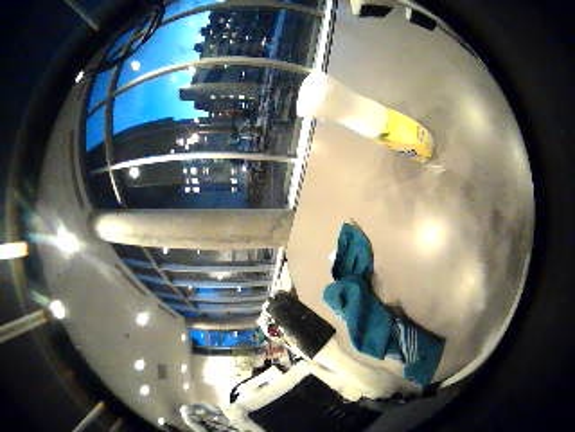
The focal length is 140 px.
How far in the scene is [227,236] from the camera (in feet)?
5.410

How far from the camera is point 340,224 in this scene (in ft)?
1.466

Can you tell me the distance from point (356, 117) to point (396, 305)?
373mm

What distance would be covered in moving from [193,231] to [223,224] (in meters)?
0.420

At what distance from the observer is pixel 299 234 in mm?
812

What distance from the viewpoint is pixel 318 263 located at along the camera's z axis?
0.579m

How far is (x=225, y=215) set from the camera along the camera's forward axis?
1.705 m

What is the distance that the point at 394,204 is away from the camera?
0.832 ft

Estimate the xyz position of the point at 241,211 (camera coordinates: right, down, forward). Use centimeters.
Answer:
(-61.9, -2.0, 181.6)

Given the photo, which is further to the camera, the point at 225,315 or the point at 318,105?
the point at 225,315

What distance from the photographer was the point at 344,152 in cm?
41.6

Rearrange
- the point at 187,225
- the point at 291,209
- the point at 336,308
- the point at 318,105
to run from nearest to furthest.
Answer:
the point at 318,105
the point at 336,308
the point at 187,225
the point at 291,209

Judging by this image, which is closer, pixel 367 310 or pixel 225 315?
pixel 367 310

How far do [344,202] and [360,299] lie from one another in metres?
0.292

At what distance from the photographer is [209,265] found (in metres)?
3.010

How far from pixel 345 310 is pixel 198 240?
1.831m

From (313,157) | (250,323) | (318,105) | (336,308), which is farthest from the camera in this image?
(250,323)

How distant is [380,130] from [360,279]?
0.310 metres

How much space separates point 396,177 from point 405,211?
7.8 centimetres

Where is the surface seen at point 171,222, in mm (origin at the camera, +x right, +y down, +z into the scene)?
(-1515, 123, 1447)

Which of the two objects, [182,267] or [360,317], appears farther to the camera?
[182,267]

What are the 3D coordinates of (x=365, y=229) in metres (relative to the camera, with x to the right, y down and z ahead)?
(0.215, 0.045, 0.339)

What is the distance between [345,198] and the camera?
1.375 feet
